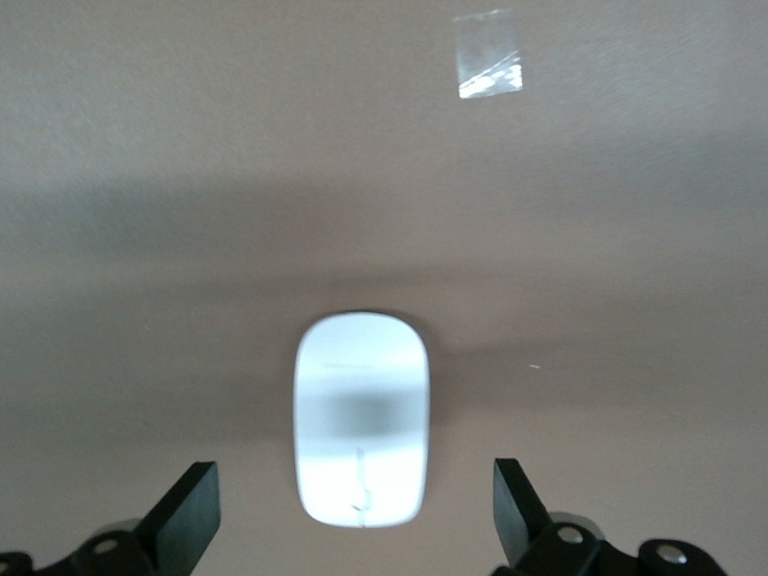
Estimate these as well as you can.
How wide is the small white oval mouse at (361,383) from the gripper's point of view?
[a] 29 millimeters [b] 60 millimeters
[b]
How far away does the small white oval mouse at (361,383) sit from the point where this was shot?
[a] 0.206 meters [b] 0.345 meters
[a]
